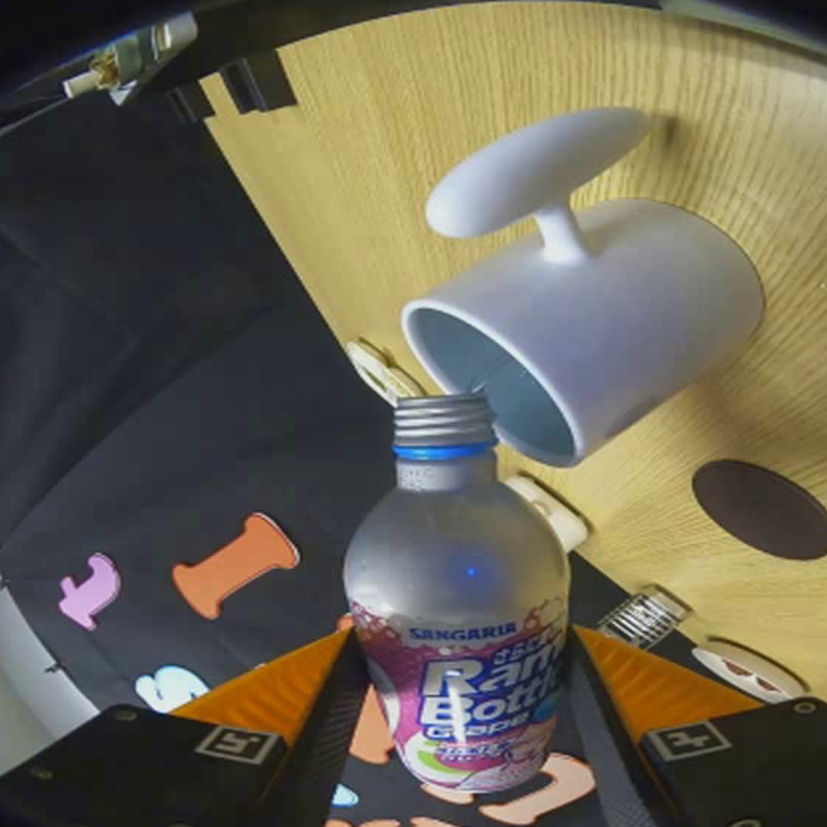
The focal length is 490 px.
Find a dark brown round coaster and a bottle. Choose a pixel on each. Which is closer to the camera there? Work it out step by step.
Dark brown round coaster: pixel (756, 503), depth ~ 19.7 cm
Bottle: pixel (454, 555), depth ~ 10.7 cm
Depths: 10.7 < 19.7
Answer: bottle
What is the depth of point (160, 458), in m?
0.84
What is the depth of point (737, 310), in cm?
10.9
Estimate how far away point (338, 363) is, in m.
0.87
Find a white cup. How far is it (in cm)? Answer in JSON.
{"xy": [598, 313], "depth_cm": 9.9}
